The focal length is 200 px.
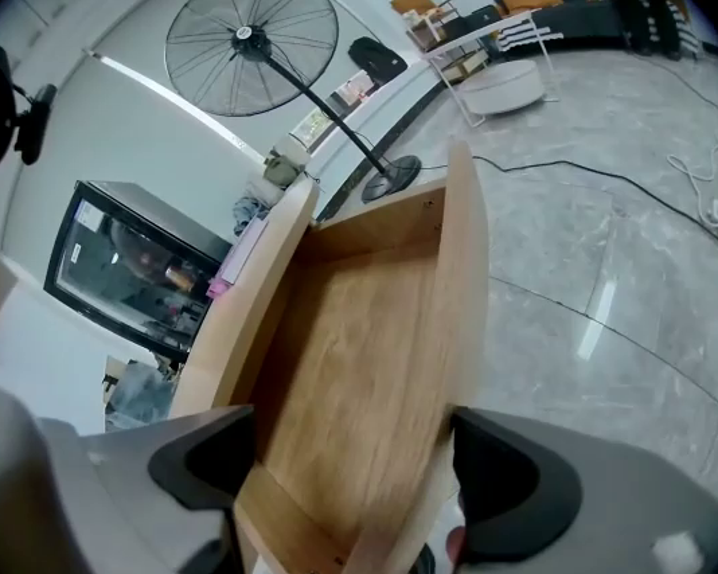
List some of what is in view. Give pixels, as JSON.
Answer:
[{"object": "fan", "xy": [253, 41]}]

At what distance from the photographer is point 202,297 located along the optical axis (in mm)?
596

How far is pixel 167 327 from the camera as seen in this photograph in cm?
53.4

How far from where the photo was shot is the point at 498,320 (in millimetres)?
420

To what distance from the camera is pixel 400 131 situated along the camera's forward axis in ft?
4.977

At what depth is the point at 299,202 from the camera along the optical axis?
0.862 ft

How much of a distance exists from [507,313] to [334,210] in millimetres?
1343

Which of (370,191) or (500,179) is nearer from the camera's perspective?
(500,179)

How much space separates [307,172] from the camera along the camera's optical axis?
4.117 ft

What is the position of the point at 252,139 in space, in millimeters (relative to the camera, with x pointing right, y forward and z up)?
(-746, 1197, 1081)

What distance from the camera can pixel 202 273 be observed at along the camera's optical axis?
573 mm

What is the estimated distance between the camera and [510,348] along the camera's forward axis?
37.1cm

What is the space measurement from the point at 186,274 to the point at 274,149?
1070 millimetres

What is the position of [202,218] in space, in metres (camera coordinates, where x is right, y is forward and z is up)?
(-1.106, 1.204, 0.514)

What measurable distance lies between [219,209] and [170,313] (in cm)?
103.5

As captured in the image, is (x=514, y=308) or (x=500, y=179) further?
(x=500, y=179)

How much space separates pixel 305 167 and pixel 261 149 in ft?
1.426

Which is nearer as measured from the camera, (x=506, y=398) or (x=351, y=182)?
(x=506, y=398)
